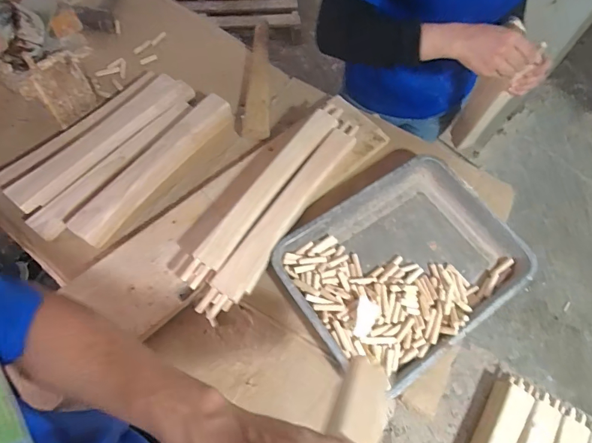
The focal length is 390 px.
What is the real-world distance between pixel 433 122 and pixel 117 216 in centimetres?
74.7

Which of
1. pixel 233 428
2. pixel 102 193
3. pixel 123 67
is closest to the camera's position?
pixel 233 428

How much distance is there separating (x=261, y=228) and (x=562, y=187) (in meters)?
1.65

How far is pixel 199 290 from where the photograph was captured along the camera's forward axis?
0.65 meters

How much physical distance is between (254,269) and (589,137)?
6.352ft

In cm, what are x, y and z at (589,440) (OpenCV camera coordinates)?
(50.1, 37.5, 66.8)

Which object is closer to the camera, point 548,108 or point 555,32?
point 555,32

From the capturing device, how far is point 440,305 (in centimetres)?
63.7

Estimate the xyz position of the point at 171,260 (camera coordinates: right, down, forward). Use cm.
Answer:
(-21.1, 6.6, 65.9)

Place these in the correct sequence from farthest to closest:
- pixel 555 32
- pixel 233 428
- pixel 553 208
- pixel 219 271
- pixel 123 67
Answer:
pixel 553 208
pixel 555 32
pixel 123 67
pixel 219 271
pixel 233 428

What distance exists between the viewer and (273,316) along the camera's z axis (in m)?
0.65

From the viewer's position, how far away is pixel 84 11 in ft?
2.88

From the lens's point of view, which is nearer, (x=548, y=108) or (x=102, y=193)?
(x=102, y=193)

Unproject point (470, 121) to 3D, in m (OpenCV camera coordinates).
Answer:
(0.389, -0.222, 0.870)

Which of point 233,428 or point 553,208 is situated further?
point 553,208

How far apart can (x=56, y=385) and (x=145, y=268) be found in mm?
325

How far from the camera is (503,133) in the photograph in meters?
1.82

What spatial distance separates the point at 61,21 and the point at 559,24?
1.40 m

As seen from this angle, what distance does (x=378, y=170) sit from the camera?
80.9cm

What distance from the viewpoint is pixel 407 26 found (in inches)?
25.48

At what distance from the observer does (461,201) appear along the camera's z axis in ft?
2.46

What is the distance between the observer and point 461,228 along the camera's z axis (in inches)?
29.58

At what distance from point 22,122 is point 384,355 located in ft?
2.69
